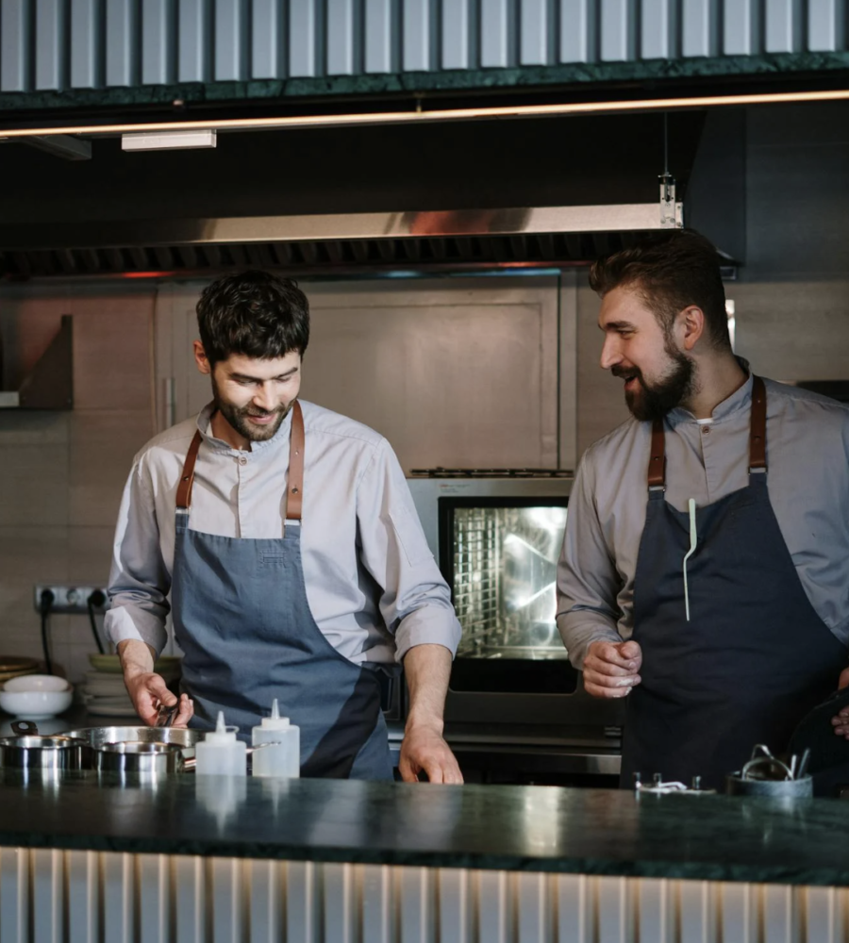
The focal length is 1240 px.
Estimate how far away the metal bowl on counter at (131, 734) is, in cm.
192.0
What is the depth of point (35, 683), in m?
3.744
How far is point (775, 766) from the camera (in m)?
1.637
